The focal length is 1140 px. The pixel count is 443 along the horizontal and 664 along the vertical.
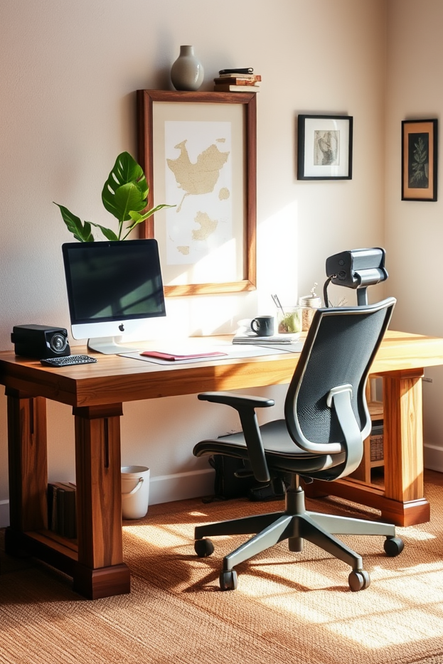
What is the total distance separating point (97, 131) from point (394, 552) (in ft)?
6.69

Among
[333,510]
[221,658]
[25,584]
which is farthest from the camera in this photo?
[333,510]

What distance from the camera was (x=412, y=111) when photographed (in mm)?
5429

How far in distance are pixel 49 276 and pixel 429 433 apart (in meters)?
2.07

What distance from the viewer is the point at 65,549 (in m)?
4.08

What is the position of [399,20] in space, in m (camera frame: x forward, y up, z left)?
(5.44, 1.49, -0.85)

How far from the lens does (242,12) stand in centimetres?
500

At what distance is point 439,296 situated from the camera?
5.38 meters

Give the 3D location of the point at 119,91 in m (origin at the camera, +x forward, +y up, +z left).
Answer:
(4.69, 0.99, 0.42)

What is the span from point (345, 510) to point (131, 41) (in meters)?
2.15

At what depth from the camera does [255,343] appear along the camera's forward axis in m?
4.51

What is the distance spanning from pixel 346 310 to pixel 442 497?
1.67 meters

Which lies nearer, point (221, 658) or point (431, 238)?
point (221, 658)

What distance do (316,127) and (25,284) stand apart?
1.62 meters

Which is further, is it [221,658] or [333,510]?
[333,510]

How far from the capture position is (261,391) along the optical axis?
17.1 feet

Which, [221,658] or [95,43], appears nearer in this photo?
[221,658]

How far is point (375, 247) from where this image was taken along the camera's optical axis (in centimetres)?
524

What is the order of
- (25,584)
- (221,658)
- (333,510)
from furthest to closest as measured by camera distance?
(333,510) → (25,584) → (221,658)

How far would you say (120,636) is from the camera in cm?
350

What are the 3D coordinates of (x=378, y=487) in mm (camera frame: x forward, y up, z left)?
(4811, -655, -663)

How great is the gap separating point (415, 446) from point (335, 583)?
857mm

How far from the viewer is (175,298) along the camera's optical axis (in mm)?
4923
